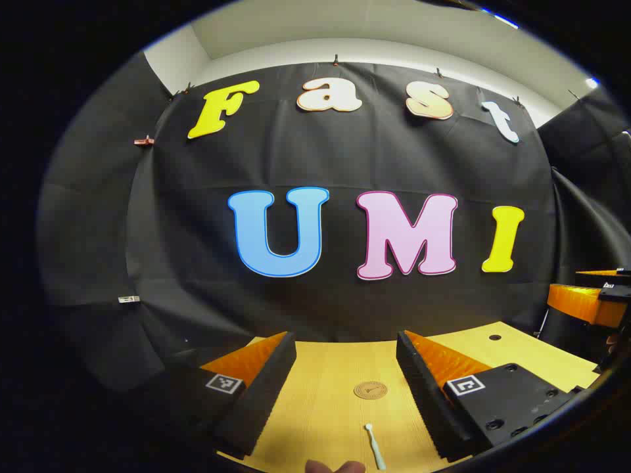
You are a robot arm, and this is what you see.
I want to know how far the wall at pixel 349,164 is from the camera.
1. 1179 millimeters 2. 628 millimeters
2

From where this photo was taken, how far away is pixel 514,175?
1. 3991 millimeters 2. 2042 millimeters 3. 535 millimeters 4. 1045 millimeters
3

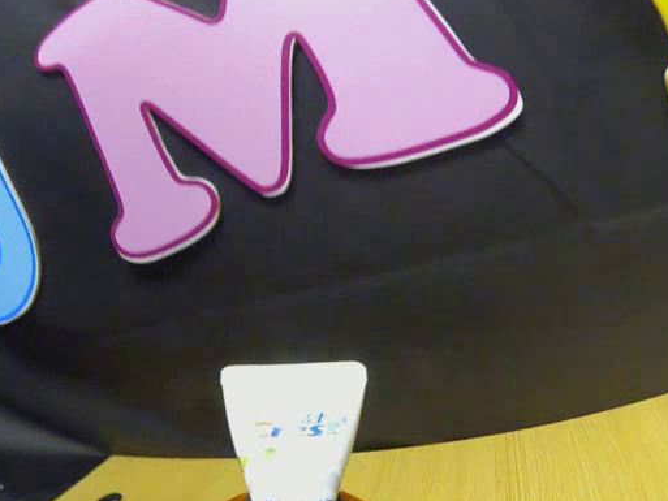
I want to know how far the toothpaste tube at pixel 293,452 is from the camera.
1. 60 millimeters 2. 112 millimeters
2

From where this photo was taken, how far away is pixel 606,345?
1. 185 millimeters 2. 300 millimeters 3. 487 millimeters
2

